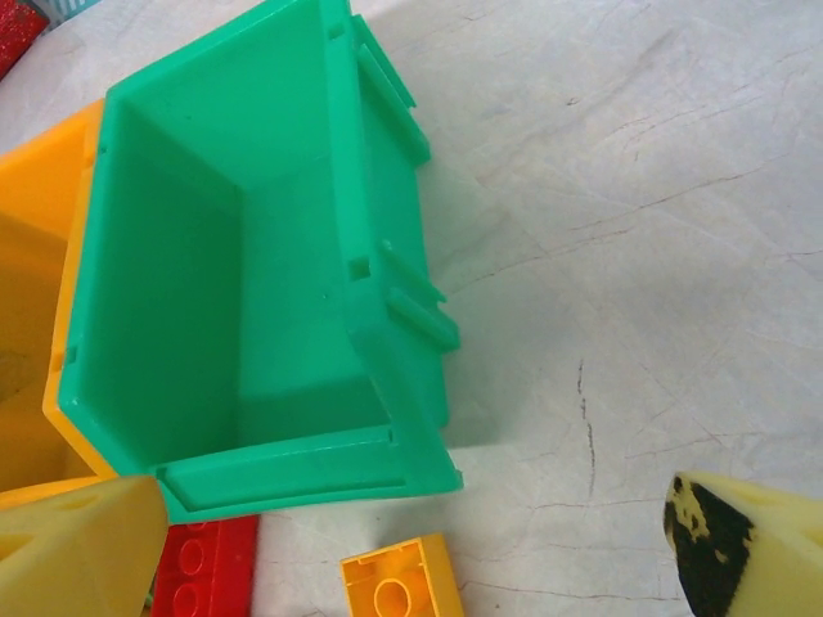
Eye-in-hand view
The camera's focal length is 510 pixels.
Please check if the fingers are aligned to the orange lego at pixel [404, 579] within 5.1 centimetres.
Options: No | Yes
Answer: No
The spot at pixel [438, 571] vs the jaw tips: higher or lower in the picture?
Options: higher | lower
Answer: lower
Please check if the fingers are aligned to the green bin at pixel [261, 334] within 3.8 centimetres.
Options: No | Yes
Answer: No
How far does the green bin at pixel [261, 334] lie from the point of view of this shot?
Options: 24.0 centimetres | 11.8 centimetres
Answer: 24.0 centimetres
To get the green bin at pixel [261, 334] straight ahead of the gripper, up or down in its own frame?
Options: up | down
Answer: down
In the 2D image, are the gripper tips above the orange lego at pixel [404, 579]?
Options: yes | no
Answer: yes
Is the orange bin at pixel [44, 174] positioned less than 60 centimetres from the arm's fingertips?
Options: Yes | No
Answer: Yes
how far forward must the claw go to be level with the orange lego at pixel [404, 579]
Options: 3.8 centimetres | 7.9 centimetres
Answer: 3.8 centimetres
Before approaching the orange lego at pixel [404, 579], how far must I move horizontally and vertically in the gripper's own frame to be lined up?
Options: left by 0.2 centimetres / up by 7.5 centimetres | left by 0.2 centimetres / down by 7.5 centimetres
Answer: left by 0.2 centimetres / down by 7.5 centimetres
